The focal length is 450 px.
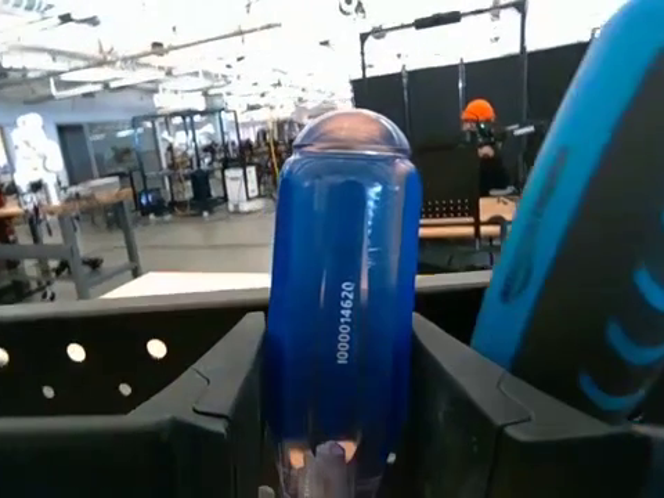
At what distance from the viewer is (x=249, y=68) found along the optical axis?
4.796m

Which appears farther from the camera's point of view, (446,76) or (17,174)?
(446,76)

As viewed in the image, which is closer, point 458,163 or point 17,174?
point 458,163

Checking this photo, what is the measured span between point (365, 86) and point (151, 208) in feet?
9.656

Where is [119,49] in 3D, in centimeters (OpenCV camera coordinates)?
(-221.4, -208.5, 446.3)

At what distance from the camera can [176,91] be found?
15.809 ft

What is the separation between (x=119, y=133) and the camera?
4.807m

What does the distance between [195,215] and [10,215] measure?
8.063ft

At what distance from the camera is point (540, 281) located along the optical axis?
8.3 centimetres

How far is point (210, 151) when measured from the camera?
16.517 feet

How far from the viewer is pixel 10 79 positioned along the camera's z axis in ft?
14.034

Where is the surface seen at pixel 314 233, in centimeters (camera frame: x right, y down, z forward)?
(-0.4, -0.3, 8.6)

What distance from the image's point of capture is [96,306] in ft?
0.407

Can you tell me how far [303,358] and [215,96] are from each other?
525.6 cm

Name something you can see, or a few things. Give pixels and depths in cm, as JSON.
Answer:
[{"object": "translucent blue screwdriver handle", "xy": [342, 289], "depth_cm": 8.6}]

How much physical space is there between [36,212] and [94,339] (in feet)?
10.883

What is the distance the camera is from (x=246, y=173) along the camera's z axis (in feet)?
17.062

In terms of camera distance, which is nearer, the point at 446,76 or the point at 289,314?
the point at 289,314
